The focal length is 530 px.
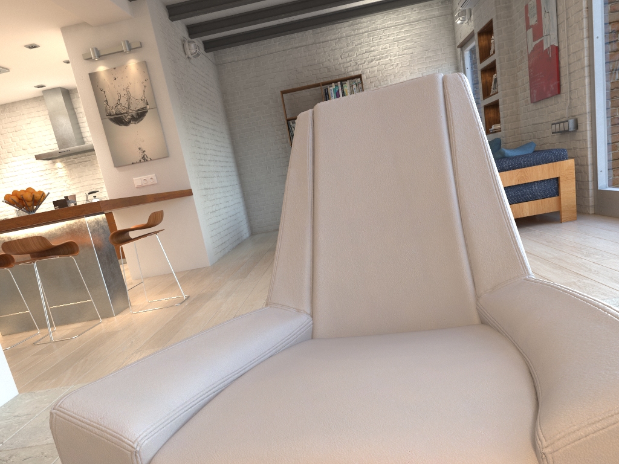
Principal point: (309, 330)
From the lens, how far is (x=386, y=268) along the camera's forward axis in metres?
1.32

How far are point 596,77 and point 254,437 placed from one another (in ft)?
16.2

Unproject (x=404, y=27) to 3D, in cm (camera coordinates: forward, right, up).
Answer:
(848, 153, 487)

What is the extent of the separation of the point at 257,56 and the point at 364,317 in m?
8.67

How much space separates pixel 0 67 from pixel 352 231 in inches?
286

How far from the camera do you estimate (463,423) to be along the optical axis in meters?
0.77

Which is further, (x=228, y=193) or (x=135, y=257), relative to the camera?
(x=228, y=193)

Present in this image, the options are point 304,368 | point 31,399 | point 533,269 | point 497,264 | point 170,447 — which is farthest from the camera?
point 533,269

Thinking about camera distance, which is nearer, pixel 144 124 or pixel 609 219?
pixel 609 219

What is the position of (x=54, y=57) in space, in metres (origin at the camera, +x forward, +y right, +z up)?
(6.64, -3.22, 3.45)

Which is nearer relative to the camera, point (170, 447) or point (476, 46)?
point (170, 447)

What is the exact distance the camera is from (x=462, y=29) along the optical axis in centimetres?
799

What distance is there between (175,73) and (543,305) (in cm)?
636

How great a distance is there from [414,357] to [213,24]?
24.9ft

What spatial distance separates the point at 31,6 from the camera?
16.4 feet

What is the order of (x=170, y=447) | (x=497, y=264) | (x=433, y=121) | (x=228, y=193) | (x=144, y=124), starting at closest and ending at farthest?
(x=170, y=447), (x=497, y=264), (x=433, y=121), (x=144, y=124), (x=228, y=193)

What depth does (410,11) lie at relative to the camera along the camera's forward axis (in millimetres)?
8407

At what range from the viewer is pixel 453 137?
49.8 inches

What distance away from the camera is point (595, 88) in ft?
14.6

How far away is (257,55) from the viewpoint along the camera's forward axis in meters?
8.70

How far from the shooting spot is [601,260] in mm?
3215

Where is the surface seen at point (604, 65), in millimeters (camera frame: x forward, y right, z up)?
(4378, 2448, 2200)

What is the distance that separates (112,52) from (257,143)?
3.63m
